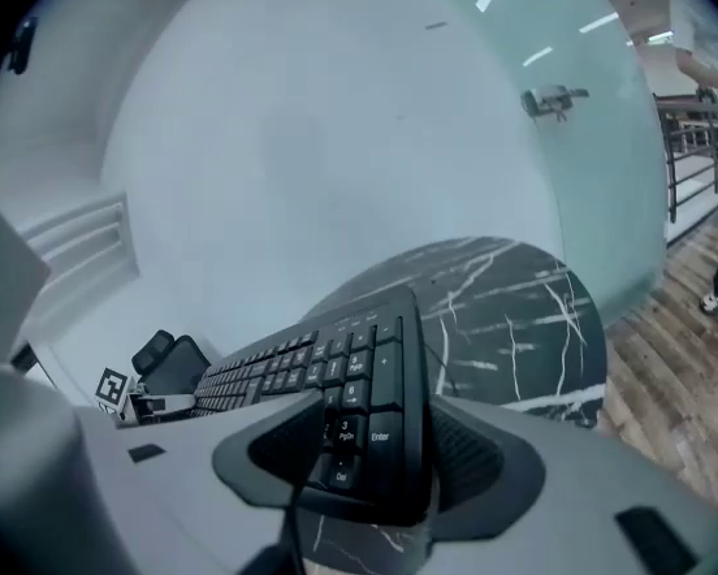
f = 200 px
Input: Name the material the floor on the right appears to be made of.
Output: Wood, or a wood-look material
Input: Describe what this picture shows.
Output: A gripper holds a black keyboard near a round, dark tabletop with white veins, with pale walls behind it and a wood-look floor and metal railing off to the right.
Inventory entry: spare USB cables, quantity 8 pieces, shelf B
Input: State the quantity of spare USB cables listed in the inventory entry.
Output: 8 pieces
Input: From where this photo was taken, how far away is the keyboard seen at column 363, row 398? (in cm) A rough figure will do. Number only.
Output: 10
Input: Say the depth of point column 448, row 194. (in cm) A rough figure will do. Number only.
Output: 61
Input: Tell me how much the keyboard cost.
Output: The photo can't show what the keyboard cost, so I can't tell.
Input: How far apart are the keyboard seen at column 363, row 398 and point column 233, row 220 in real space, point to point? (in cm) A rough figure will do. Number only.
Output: 99
